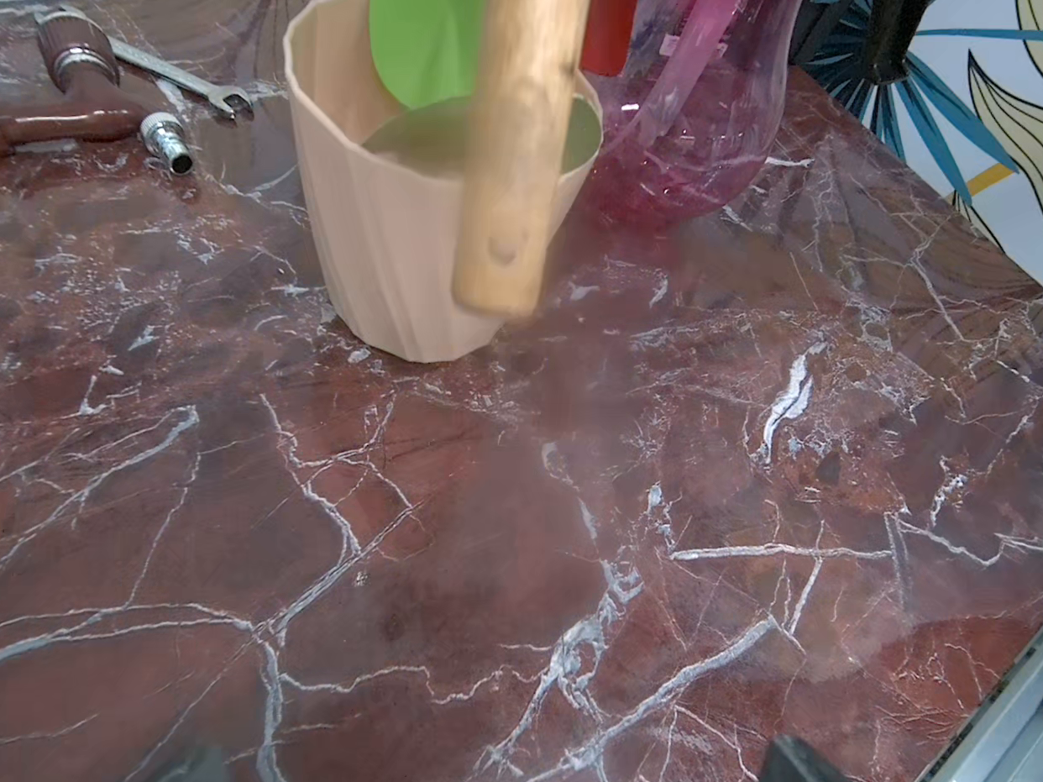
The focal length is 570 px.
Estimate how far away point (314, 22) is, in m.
0.248
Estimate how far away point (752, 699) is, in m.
0.271
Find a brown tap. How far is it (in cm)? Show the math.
Location: (102, 114)
Edge pixels: (68, 136), (80, 13)
Apparent size = √((80 - 68)² + (136 - 13)²) = 124 px
True size ≈ 7.4 cm
Depth = focal length × true size / apparent size = 570 × 7.4 / 124 = 34.0 cm
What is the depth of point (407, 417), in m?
0.302
